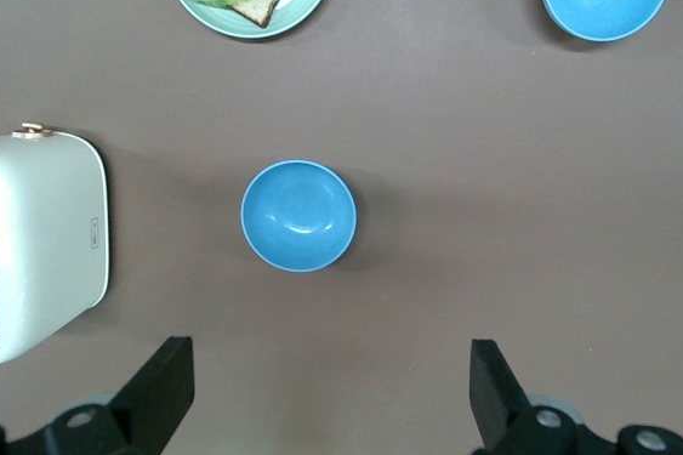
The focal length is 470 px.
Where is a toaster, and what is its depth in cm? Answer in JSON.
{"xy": [40, 238], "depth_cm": 47.9}
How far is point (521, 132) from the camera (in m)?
0.571
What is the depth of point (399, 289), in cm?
61.3
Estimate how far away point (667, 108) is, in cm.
55.9
